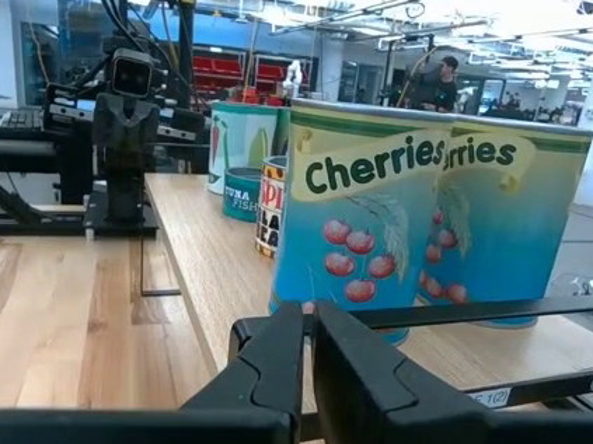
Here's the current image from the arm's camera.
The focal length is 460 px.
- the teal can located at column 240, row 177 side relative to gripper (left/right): left
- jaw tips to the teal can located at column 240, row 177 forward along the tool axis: 0.26 m
